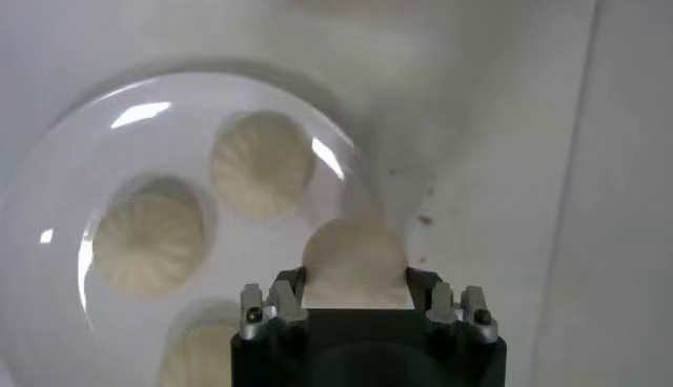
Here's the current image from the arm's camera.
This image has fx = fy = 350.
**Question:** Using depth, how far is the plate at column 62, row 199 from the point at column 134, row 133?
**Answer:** 8.0 cm

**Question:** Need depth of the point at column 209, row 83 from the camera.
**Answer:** 30.3 cm

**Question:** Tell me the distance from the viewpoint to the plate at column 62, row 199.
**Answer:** 28.4 cm

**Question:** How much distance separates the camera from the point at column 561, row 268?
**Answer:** 39.5 cm

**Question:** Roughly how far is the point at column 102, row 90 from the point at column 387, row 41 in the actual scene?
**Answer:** 26.9 cm

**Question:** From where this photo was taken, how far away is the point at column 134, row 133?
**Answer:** 29.0 cm

